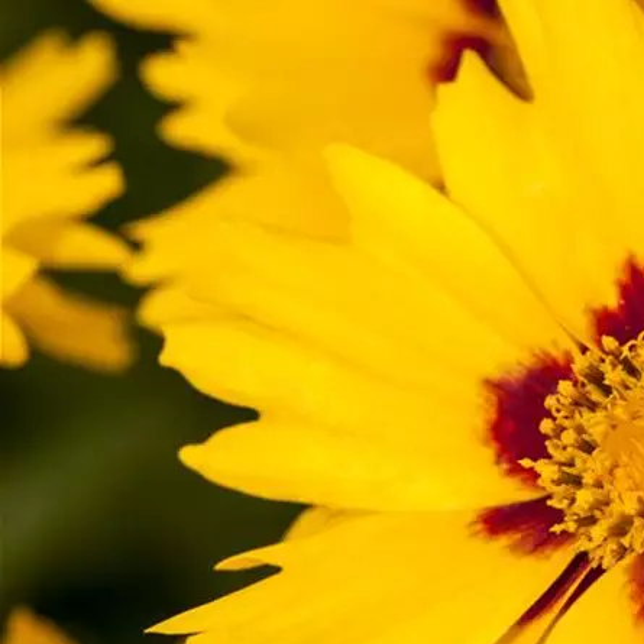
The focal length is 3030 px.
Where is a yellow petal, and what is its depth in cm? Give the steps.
Location: (363, 596)
Edges: (155, 628), (560, 562)
Apparent span = √((560 - 155)² + (628 - 562)²) = 410 px
Actual span ≈ 1.9 cm
Distance from the camera = focal length × actual span / apparent span = 3030 × 1.9 / 410 = 14.0 cm
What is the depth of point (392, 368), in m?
0.144
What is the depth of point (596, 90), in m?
0.142
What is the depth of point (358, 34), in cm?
15.8
